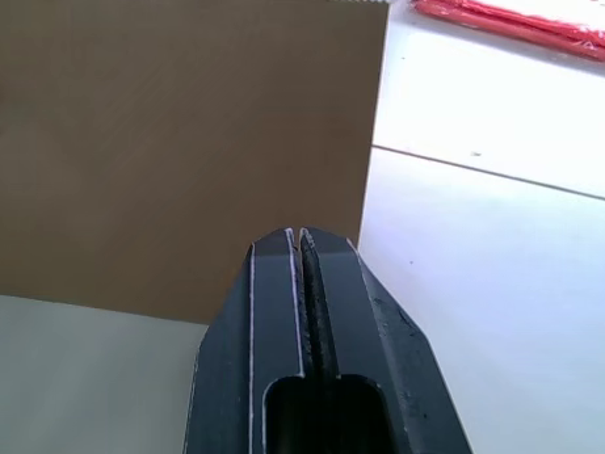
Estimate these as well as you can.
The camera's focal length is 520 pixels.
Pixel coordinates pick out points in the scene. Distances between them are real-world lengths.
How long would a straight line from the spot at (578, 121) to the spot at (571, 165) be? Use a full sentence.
A straight line from the spot at (578, 121) to the spot at (571, 165) would be 2.4 inches long.
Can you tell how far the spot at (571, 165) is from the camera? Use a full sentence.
The spot at (571, 165) appears at a camera distance of 13.9 inches.
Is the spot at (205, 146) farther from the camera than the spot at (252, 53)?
Yes
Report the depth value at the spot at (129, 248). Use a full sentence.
In camera coordinates, the spot at (129, 248) has a depth of 9.1 inches.
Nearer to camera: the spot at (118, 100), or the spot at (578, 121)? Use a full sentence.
Between the spot at (118, 100) and the spot at (578, 121), the one that comes first in depth is the spot at (118, 100).
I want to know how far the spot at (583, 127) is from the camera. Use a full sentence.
The spot at (583, 127) sits 15.2 inches from the camera.
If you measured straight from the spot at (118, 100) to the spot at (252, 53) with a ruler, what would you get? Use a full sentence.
The straight-line distance between the spot at (118, 100) and the spot at (252, 53) is 2.5 inches.
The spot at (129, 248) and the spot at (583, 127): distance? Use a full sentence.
The distance of the spot at (129, 248) from the spot at (583, 127) is about 13.1 inches.
